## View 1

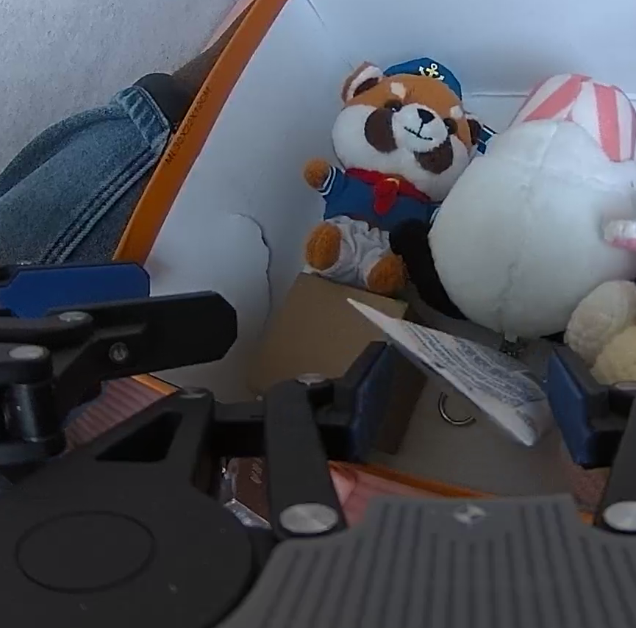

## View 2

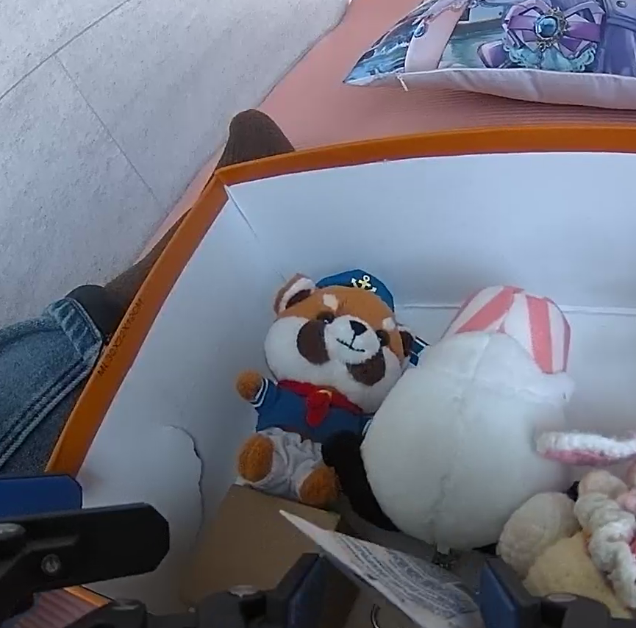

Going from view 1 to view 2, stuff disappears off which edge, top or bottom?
bottom
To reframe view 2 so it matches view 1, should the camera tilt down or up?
down
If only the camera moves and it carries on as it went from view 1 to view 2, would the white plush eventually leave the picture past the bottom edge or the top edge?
the bottom edge
